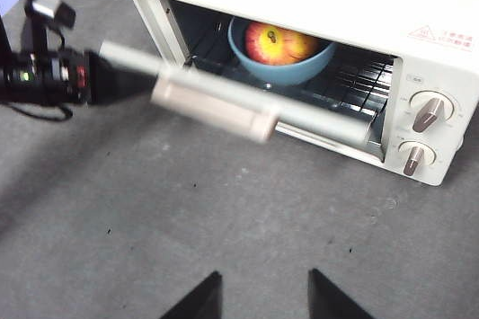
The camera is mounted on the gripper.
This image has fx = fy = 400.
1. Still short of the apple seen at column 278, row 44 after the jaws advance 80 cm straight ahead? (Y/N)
N
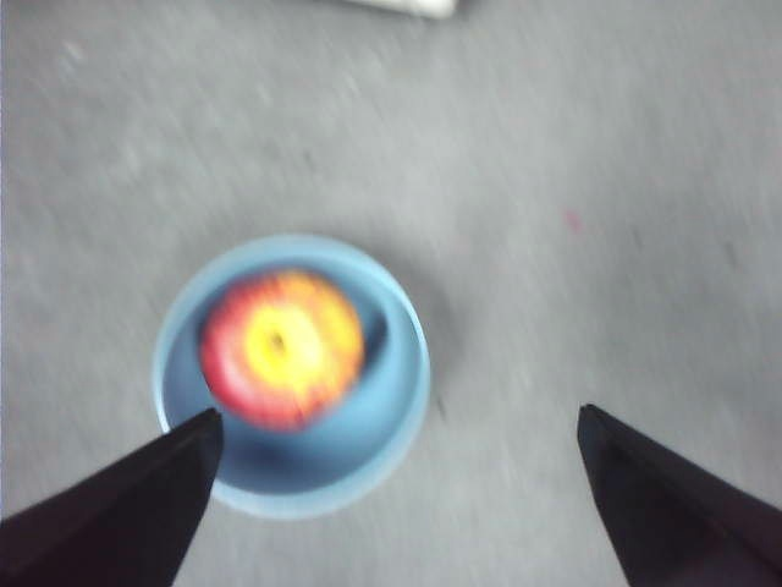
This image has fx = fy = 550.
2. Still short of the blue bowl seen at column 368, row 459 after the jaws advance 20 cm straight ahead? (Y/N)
N
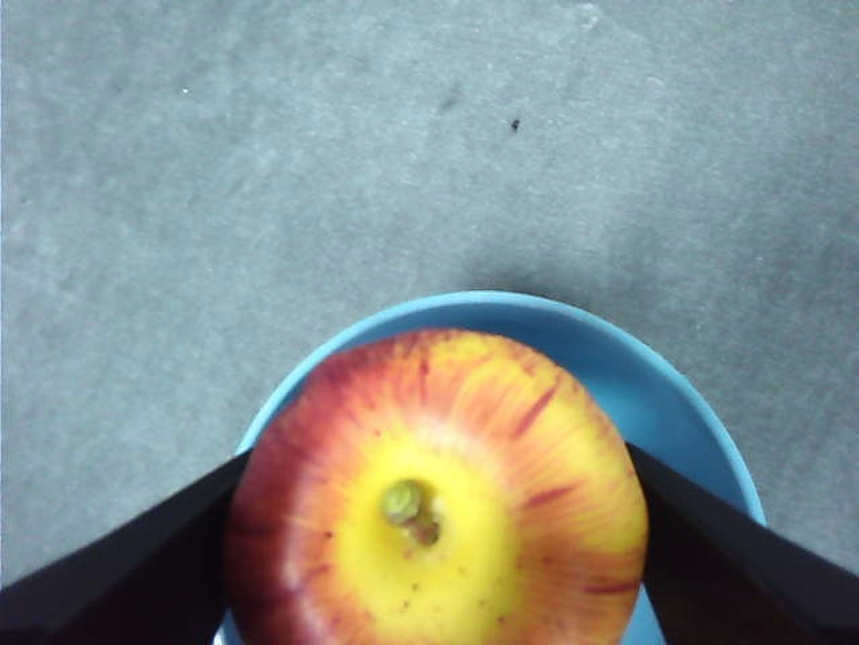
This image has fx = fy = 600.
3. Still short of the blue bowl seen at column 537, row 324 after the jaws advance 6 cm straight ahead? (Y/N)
N
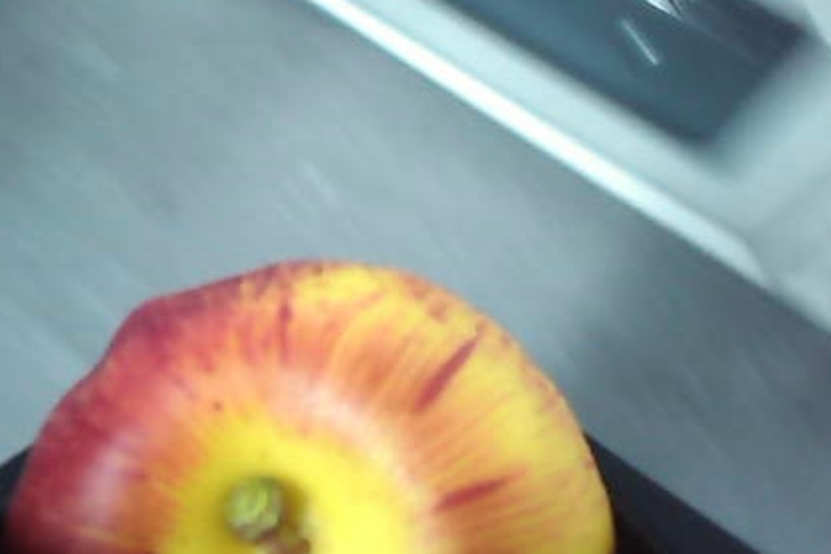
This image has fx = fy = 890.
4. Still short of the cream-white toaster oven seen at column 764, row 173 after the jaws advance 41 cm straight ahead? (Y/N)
N
